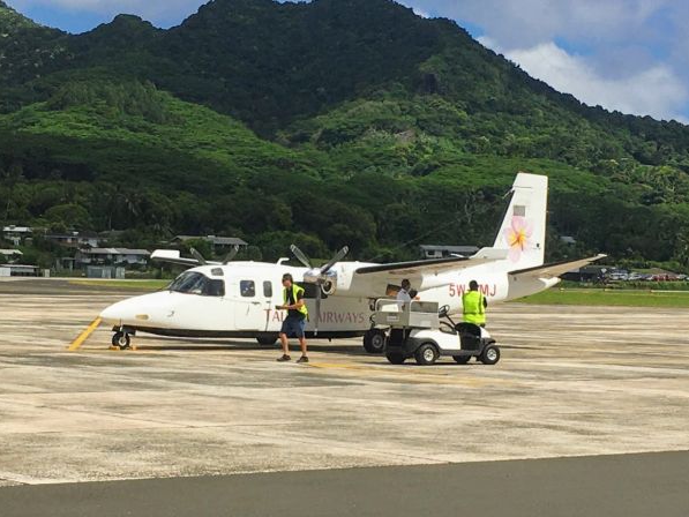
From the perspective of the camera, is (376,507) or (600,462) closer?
(376,507)

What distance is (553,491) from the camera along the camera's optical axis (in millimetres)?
10903

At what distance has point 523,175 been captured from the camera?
117 ft

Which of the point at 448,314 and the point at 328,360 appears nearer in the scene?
the point at 328,360

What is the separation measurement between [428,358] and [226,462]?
14642mm

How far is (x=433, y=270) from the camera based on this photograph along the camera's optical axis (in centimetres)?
3164

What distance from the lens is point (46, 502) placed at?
9.83 m

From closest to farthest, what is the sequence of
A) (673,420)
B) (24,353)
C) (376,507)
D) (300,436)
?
1. (376,507)
2. (300,436)
3. (673,420)
4. (24,353)

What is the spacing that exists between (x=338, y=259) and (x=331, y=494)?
2114 cm

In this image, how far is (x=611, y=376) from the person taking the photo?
80.5ft

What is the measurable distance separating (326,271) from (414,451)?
18810 mm

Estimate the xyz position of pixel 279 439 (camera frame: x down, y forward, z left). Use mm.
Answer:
(2115, 13907, 757)

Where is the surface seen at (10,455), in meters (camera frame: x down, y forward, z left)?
(2.01, 12.15, 3.41)

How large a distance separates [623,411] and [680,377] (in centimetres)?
736

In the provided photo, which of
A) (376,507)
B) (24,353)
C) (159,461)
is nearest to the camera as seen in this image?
(376,507)

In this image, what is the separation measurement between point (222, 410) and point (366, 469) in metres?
5.17

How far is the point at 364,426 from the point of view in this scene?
602 inches

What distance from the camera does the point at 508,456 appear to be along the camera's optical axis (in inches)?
512

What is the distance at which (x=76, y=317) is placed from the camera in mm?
46828

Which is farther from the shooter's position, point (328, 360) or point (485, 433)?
point (328, 360)

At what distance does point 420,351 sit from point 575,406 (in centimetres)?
815

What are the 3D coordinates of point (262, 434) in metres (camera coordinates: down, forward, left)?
(2.12, 14.27, 0.98)

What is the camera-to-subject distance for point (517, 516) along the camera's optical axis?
9701 millimetres
